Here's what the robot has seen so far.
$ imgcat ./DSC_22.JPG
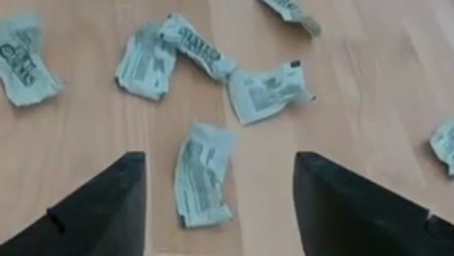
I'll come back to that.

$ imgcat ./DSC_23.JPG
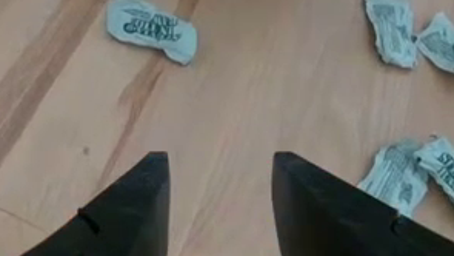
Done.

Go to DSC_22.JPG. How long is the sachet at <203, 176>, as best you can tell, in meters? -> 0.054 m
